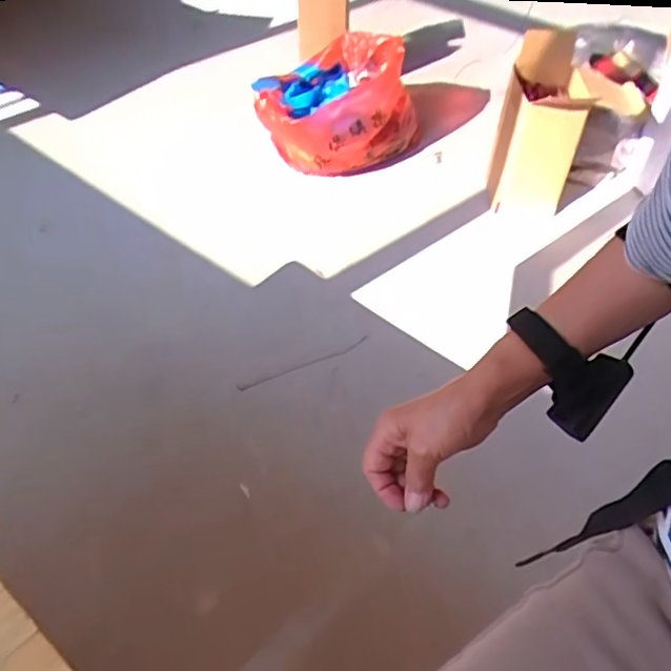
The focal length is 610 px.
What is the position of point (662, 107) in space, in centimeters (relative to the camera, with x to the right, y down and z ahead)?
(70.3, -49.0, 130.4)

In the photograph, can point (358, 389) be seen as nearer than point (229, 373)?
Yes

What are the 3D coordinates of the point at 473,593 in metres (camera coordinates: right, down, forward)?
(0.208, 0.387, 0.909)

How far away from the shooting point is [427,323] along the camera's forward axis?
138.6cm

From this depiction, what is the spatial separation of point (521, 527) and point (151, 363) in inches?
32.57

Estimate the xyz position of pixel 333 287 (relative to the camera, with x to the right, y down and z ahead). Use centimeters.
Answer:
(-0.3, -9.9, 125.3)

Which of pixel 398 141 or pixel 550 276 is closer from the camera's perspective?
pixel 550 276

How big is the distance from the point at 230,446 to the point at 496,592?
1.654ft

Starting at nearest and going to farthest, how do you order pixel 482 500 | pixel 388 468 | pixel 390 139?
pixel 388 468 < pixel 482 500 < pixel 390 139

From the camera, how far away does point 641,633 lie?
1.290 feet

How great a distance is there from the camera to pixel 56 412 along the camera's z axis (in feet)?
4.08

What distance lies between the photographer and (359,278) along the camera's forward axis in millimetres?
1289

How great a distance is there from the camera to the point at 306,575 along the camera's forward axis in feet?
3.44

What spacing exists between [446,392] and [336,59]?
1209 mm

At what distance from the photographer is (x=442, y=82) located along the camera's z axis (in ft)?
5.43

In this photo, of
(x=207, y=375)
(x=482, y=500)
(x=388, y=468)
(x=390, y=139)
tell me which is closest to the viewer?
(x=388, y=468)

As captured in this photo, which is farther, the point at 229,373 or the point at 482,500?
the point at 229,373

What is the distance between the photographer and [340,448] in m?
1.14

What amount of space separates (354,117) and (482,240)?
0.41m

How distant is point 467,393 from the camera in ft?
1.52

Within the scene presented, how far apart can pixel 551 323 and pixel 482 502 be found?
547 millimetres

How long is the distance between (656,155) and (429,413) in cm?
128.6

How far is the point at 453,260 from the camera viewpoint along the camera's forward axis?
1403 mm
